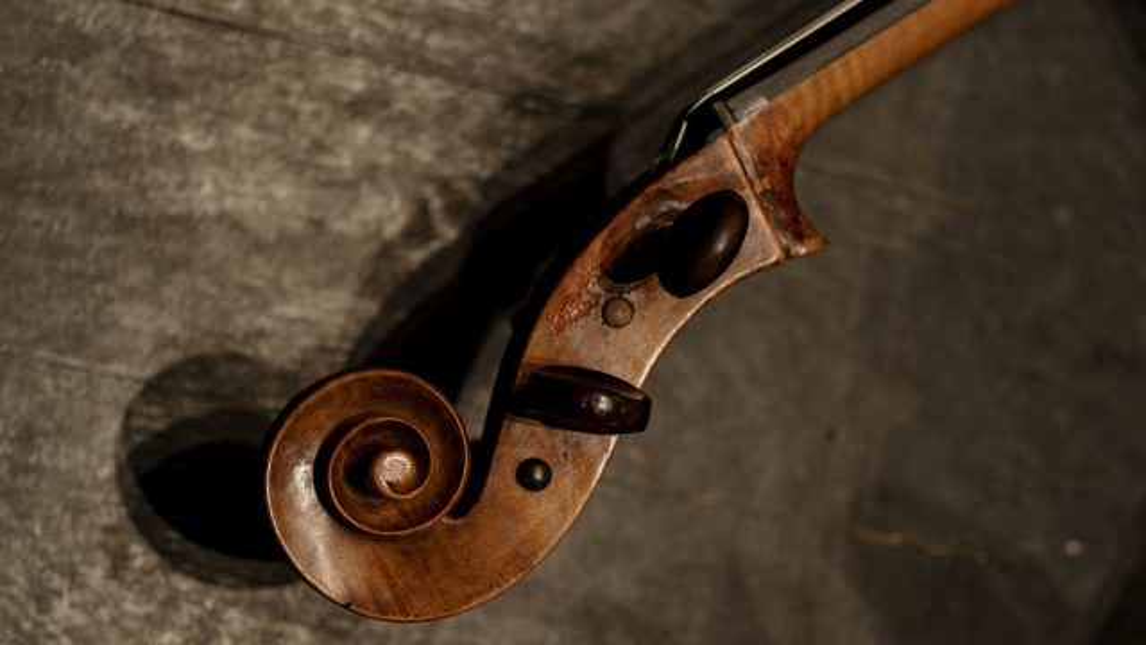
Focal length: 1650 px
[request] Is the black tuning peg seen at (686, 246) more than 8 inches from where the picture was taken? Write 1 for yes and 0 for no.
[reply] 1
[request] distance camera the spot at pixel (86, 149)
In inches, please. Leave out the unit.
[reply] 13.2
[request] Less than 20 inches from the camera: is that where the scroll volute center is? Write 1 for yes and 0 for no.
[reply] 1
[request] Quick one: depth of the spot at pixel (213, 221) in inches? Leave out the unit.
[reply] 13.4
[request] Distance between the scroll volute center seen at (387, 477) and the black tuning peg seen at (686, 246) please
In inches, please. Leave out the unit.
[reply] 2.5
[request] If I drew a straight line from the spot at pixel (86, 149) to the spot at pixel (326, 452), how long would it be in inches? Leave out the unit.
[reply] 4.0
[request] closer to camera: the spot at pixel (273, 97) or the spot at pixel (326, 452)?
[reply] spot at pixel (326, 452)
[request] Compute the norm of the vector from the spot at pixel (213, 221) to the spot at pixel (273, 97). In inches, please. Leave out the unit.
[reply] 1.1
